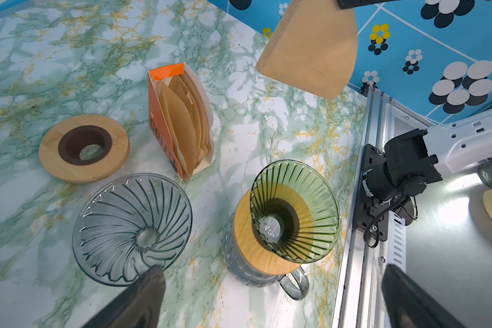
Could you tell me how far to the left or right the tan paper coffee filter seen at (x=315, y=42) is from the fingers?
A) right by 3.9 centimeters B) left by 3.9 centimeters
A
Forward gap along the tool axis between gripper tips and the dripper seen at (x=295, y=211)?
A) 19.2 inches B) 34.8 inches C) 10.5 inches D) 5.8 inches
D
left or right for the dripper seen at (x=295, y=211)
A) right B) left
A
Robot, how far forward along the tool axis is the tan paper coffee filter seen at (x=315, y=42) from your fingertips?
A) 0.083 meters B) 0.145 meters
B
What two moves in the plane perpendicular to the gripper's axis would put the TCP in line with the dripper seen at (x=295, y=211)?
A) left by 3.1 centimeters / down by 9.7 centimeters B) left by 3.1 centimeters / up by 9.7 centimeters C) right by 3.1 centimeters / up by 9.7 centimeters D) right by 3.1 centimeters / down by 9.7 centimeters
D
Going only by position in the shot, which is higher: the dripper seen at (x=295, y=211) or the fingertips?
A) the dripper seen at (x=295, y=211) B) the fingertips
A
